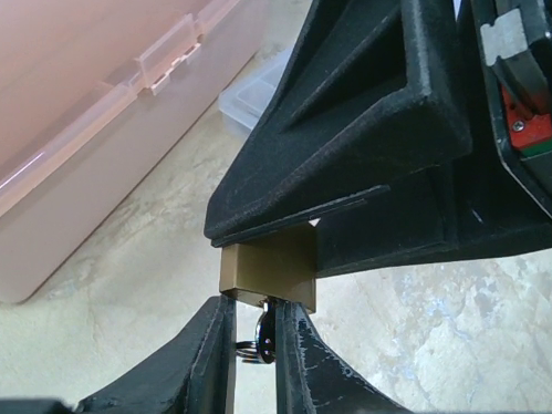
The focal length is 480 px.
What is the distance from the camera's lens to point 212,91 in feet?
1.62

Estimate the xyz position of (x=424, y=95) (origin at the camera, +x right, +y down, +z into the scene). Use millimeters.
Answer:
(25, -19, 80)

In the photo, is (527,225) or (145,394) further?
(527,225)

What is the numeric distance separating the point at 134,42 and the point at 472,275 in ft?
1.06

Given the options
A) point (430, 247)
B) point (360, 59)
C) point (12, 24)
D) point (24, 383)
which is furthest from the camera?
point (24, 383)

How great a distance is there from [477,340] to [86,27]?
354mm

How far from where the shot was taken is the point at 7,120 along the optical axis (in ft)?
0.94

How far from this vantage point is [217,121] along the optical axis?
0.50m

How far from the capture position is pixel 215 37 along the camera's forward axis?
1.440 ft

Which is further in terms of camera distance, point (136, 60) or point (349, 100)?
point (136, 60)

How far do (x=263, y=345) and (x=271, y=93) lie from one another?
1.188ft

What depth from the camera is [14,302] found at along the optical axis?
357mm

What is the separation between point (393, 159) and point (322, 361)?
0.139ft

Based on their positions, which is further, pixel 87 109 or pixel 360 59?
pixel 87 109

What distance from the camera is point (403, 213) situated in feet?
0.47

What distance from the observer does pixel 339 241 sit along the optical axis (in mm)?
156

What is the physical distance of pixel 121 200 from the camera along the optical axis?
1.385ft

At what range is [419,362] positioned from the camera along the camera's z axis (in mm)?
342

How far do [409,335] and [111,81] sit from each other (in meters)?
0.29

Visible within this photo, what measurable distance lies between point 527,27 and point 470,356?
1.054 feet

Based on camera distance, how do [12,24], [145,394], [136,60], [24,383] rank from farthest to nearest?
[136,60] > [24,383] > [12,24] > [145,394]

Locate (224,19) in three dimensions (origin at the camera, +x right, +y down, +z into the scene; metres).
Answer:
(-0.046, -0.167, 0.434)

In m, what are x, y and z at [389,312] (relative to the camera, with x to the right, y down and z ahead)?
(0.089, 0.083, 0.367)
